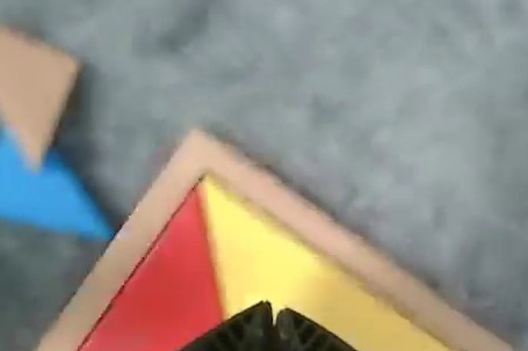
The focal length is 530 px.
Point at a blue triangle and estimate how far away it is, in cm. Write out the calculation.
Location: (34, 192)
Endpoints: (43, 229), (62, 158)
Apparent size = sqrt((62 - 43)**2 + (229 - 158)**2) = 73 px
True size ~ 2.2 cm
Distance = focal length * true size / apparent size = 530 * 2.2 / 73 = 16.0 cm
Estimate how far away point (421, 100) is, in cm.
17.0
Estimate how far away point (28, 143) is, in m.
0.15
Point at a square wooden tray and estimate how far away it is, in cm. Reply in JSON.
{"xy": [371, 275], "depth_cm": 16.4}
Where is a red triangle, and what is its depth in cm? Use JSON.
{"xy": [137, 320], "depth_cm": 16.4}
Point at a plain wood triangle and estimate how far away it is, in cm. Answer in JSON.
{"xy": [16, 70], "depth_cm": 15.2}
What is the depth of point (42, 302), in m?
0.17
